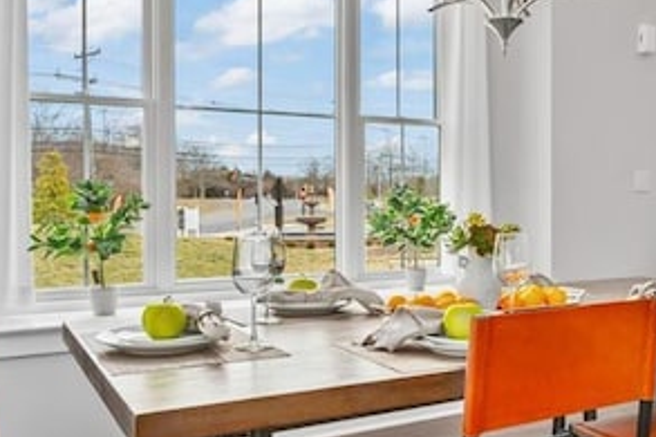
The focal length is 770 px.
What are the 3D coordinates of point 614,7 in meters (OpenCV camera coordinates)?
(1.72, -1.27, 4.39)

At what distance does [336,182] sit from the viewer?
405 centimetres

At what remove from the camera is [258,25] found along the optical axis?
3912 mm

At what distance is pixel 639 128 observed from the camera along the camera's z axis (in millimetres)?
4498

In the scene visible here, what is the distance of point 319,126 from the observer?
13.2 ft

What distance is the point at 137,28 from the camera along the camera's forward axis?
12.2ft

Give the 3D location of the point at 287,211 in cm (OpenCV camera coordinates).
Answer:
(-19, -3, 394)

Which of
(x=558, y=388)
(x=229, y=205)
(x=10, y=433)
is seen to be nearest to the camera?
(x=558, y=388)

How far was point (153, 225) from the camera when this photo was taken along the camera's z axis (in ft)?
12.2

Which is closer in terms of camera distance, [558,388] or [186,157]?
[558,388]

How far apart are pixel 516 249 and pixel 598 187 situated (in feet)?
8.06

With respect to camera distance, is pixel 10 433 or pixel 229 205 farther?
pixel 229 205

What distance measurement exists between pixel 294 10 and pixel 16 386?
214cm

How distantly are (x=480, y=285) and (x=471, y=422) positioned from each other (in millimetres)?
708

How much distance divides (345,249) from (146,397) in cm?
264

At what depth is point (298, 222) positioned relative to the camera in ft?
13.0

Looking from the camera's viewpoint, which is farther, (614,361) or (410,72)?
(410,72)

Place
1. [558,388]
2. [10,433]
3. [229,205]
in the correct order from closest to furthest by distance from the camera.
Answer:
[558,388] < [10,433] < [229,205]

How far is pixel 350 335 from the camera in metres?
1.98

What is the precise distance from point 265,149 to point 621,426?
2.35 meters

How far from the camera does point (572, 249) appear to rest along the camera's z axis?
14.0 feet

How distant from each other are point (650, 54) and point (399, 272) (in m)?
2.10

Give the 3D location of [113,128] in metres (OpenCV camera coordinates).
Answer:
(-0.95, -0.41, 3.66)
